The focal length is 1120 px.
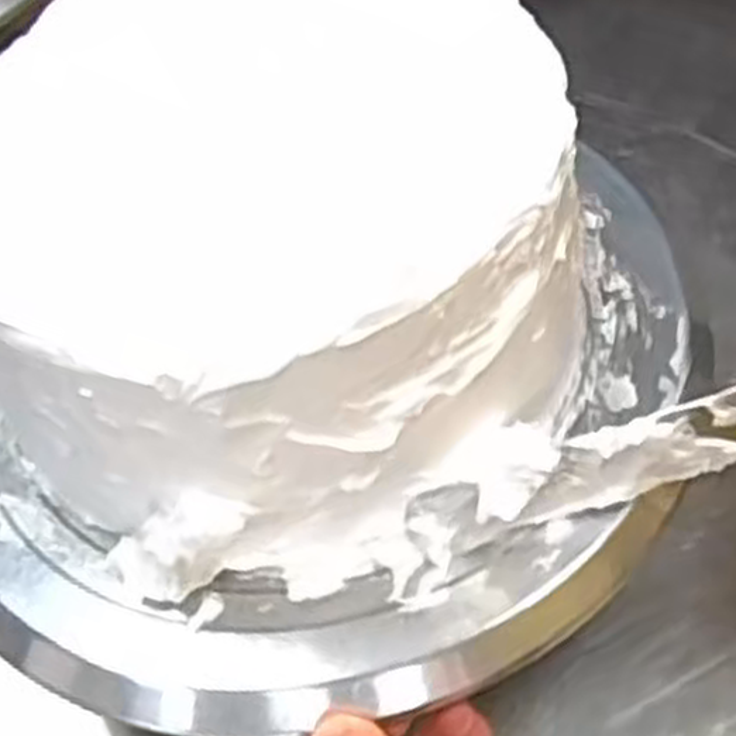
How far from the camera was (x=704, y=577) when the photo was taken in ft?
1.616

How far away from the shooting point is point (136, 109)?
0.379 metres

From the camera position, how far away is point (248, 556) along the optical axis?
0.365 metres

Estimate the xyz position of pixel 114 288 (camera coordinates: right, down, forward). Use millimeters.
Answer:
(-71, -24, 326)

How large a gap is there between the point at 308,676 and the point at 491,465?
8.2cm

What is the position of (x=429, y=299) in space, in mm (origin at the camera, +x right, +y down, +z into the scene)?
(17, -19, 304)

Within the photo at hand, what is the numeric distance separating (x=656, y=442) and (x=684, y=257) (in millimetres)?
287

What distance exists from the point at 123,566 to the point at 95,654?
0.092 ft

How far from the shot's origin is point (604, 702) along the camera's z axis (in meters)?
0.471

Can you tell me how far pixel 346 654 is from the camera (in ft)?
1.160

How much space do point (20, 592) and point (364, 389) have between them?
14.1 cm

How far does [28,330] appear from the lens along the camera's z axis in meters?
0.311

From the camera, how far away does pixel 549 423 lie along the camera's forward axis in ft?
1.299

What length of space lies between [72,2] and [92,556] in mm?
192

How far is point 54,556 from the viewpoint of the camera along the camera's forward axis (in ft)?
1.275

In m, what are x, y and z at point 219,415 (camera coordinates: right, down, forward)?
(-0.039, 0.011, 0.308)

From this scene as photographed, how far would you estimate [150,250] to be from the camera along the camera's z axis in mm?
338
